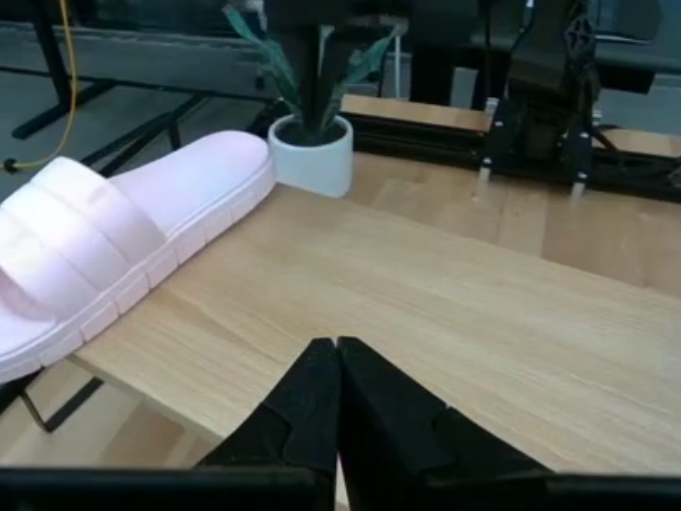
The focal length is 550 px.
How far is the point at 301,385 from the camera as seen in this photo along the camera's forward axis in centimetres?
8.2

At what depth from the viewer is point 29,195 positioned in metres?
0.287

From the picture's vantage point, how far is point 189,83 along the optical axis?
339.6 centimetres

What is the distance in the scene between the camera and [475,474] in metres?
0.058

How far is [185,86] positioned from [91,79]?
650 millimetres

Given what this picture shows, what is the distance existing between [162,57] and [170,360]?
3.931 m

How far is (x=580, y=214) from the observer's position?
0.657 metres

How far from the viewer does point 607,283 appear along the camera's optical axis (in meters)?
0.337

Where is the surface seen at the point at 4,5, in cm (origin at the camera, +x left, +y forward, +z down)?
(281.0, 430.4, -209.1)

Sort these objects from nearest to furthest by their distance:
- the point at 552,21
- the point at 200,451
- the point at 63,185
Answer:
the point at 63,185, the point at 200,451, the point at 552,21

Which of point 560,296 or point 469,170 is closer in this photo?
point 560,296

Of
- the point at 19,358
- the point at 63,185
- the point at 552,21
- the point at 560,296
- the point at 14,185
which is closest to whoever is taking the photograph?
the point at 19,358

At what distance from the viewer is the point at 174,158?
0.364 metres

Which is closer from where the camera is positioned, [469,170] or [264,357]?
[264,357]

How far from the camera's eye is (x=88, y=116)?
3.007 m

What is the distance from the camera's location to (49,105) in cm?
315.3

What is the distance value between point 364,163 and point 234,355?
0.502 m

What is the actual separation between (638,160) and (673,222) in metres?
0.097

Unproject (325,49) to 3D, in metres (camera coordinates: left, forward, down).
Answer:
(0.011, 0.376, -0.140)

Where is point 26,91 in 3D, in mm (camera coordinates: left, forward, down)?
(2019, 3317, -1055)

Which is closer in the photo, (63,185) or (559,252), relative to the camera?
(63,185)

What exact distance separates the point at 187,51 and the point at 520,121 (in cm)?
364.5

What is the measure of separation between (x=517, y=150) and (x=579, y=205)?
101 mm
